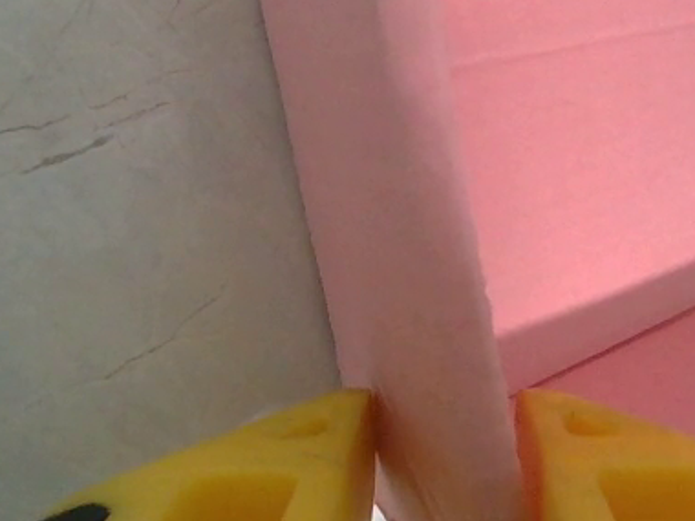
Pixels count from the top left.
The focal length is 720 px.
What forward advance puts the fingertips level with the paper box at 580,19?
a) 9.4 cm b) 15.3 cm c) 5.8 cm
c)
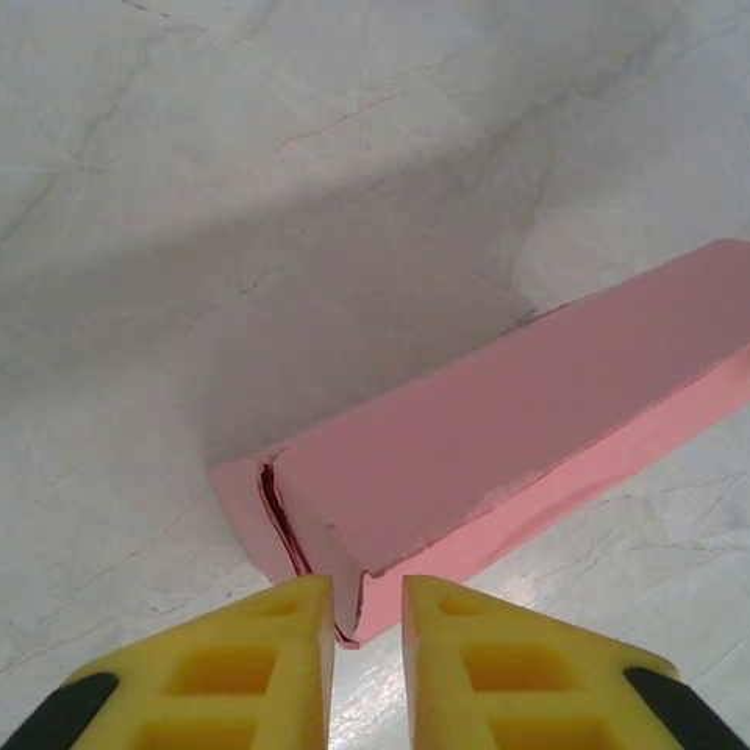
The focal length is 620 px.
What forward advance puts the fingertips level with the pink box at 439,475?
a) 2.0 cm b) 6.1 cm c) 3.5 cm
a)
